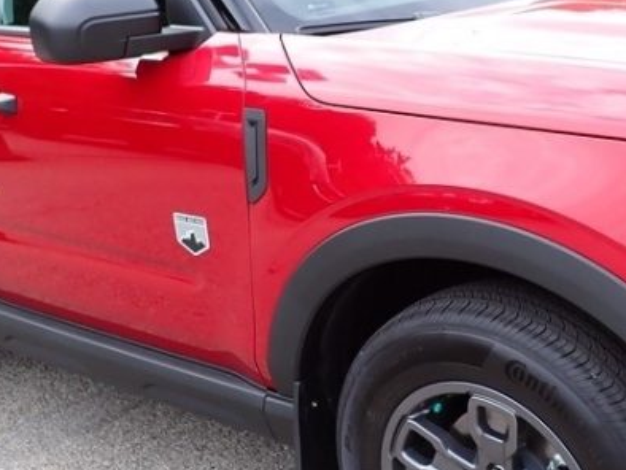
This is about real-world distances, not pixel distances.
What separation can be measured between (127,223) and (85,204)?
0.16 metres

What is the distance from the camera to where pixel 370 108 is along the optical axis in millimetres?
2436

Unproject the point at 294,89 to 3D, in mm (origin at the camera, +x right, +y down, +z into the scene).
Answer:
(-36, -299, 2572)

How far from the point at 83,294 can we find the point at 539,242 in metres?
1.49

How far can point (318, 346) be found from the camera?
274cm

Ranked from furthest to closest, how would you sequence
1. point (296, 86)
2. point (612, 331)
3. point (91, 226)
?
point (91, 226)
point (296, 86)
point (612, 331)

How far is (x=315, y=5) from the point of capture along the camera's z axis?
2.81 m

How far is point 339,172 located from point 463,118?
1.03 ft

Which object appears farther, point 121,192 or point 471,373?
point 121,192

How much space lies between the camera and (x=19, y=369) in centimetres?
456

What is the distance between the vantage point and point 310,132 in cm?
254

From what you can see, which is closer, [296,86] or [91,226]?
[296,86]

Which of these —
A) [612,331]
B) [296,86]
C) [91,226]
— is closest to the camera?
[612,331]

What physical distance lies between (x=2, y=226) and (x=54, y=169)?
1.21 ft

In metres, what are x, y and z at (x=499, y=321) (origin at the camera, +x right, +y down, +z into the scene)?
(0.35, 0.16, 2.32)

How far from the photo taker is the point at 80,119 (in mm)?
3029

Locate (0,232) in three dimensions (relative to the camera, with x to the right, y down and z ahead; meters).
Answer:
(-0.84, -0.01, 3.46)

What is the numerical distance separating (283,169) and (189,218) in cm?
35

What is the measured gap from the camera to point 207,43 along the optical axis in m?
2.76

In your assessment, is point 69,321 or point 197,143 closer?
point 197,143

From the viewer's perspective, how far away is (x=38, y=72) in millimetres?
3139

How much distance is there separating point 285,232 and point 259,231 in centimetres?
8

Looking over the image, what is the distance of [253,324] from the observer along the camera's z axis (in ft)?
9.24
